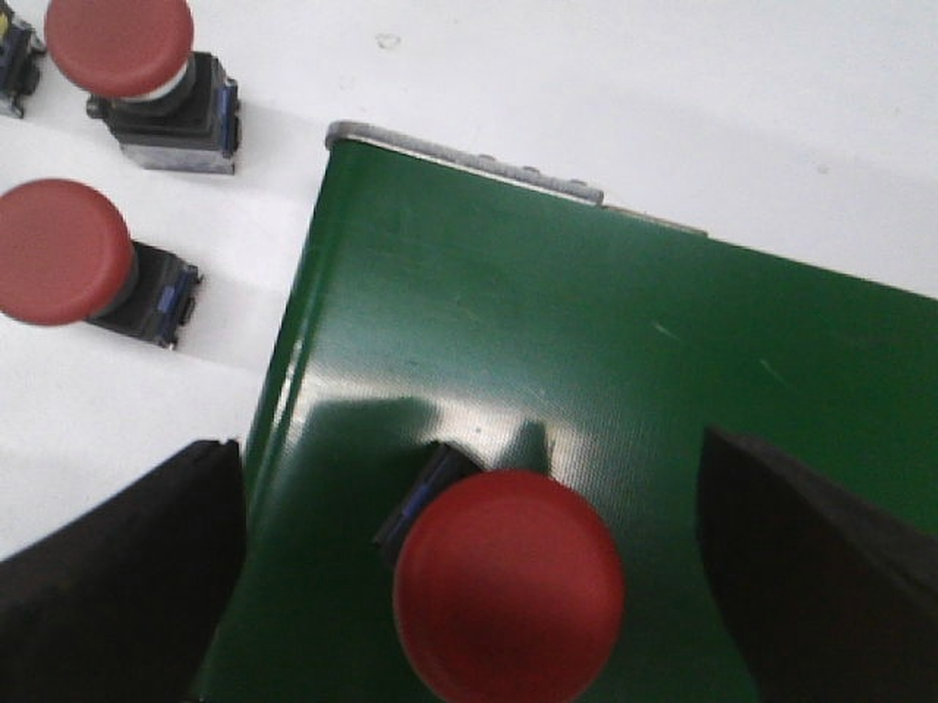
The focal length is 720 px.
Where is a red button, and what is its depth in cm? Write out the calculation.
Position in the image: (509, 582)
Edges: (394, 586), (623, 586)
Apparent size = 623 − 394 = 229 px
Physical size ≈ 3.9 cm
Distance from the camera = focal length × physical size / apparent size = 720 × 3.9 / 229 = 12.3 cm
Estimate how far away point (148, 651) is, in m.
0.084
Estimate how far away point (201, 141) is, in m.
0.237
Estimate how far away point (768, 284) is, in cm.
21.1
